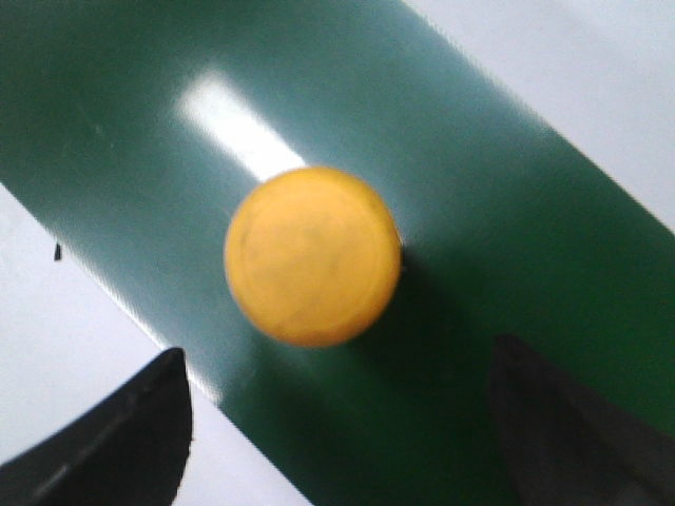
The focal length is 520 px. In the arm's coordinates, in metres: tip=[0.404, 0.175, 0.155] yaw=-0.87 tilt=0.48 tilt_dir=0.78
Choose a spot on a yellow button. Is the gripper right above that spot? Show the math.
Yellow button: pixel (312, 245)
Spot straight below the gripper: (354, 355)
Gap right in the image: about -0.007 m
Gap up in the image: about 0.031 m
Image right, in the arm's axes = (cos(yaw), sin(yaw)) = (cos(-0.87), sin(-0.87)) = (0.645, -0.764)
Image up, in the arm's axes = (-sin(yaw), cos(yaw)) = (0.764, 0.645)
Move = gap right * image right + gap up * image up = -0.007 * (0.645, -0.764) + 0.031 * (0.764, 0.645) = (0.019, 0.025) m
Target = tip + move = (0.404, 0.175) + (0.019, 0.025) = (0.423, 0.200) m
Length of the move = sqrt(0.019^2 + 0.025^2) = 0.031 m
Lined up (within 0.02 m)? 0.031 >= 0.02, so no
